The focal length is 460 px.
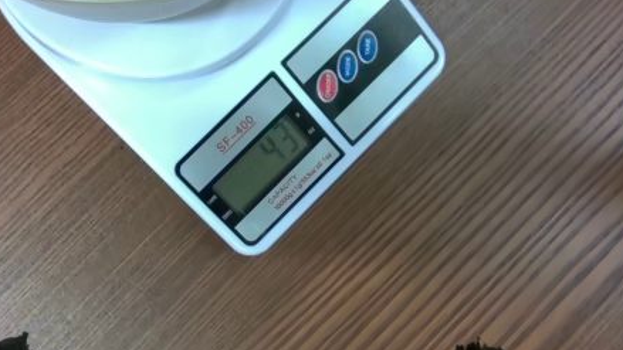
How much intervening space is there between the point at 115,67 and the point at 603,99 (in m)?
0.278

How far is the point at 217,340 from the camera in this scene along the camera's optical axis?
0.777ft

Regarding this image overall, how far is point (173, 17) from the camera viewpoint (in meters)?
0.202

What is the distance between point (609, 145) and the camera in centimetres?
29.8

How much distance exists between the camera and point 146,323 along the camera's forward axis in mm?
228

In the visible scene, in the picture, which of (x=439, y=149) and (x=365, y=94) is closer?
(x=365, y=94)

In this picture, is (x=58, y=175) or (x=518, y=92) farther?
(x=518, y=92)

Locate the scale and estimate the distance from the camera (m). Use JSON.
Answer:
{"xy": [271, 160], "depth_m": 0.227}

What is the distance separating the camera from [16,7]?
0.615 ft

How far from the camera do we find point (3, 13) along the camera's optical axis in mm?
196

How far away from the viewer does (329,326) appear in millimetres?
252

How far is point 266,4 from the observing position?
0.213m

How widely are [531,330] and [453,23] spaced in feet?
0.608

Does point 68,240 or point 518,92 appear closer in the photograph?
point 68,240

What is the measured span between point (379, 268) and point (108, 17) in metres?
0.186

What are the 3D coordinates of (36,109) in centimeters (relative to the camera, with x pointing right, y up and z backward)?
(-13.7, 3.3, -21.7)

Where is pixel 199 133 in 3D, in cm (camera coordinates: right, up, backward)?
(-5.3, 1.9, -21.4)

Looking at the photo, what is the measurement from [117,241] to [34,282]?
4.6 centimetres
